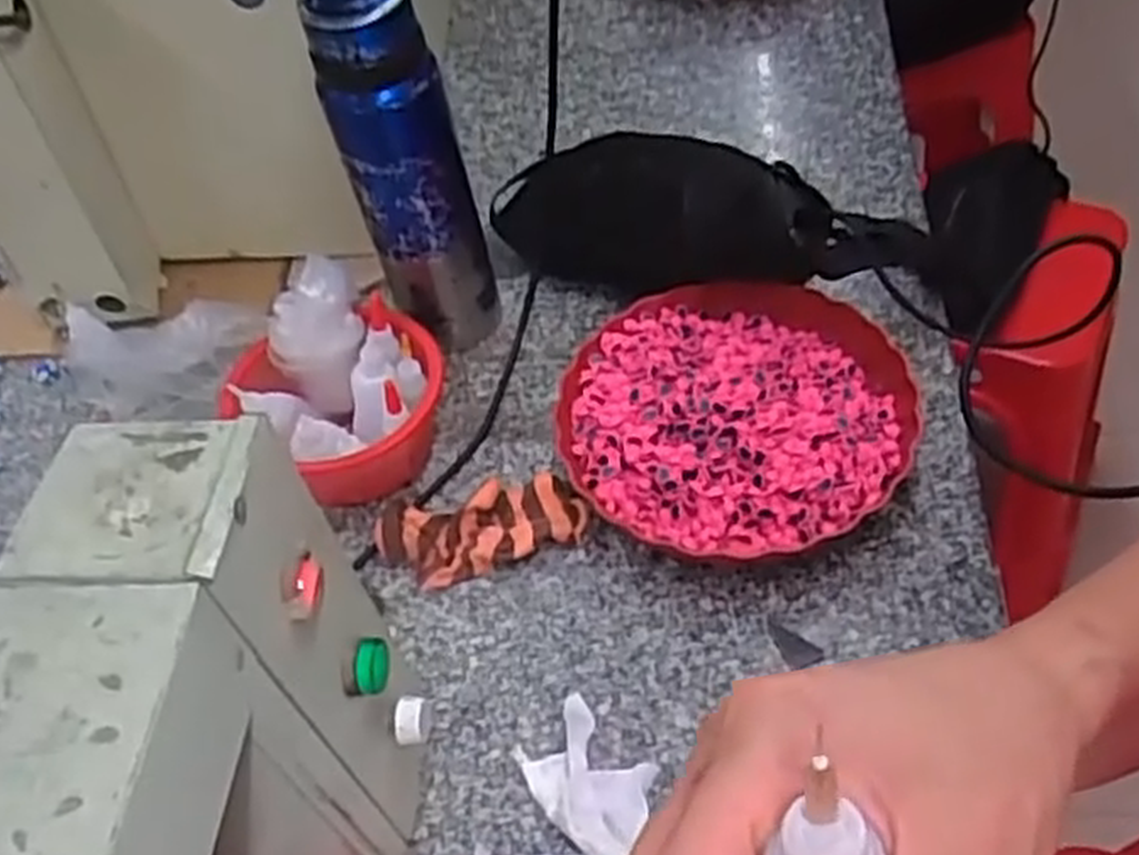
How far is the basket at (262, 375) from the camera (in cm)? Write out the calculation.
Endpoints: (258, 339), (420, 477)
Real size: about 14.7 cm
Size in pixels = sqrt((420 - 258)^2 + (477 - 339)^2) = 213 px
Focal length: about 1080 px
Depth = focal length * real size / size in pixels = 1080 * 14.7 / 213 = 74.5 cm
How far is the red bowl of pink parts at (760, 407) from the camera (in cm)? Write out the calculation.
Endpoints: (555, 423), (922, 423)
Real size: about 25.8 cm
Size in pixels = 922 - 555 = 367 px
Depth = focal length * real size / size in pixels = 1080 * 25.8 / 367 = 75.9 cm
